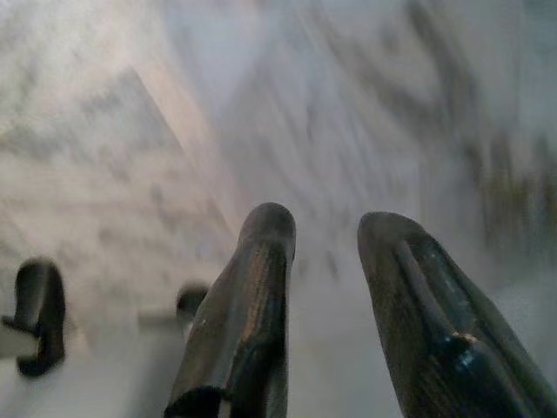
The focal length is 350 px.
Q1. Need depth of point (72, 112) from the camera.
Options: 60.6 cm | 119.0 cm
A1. 60.6 cm

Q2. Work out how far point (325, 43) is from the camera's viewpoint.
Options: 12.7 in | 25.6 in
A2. 25.6 in

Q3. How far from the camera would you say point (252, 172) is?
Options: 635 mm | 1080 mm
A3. 635 mm

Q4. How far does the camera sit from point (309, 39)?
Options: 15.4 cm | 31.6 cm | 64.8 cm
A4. 64.8 cm

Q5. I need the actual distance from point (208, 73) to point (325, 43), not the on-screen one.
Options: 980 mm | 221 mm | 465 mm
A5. 221 mm

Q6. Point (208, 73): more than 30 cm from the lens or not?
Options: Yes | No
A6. Yes

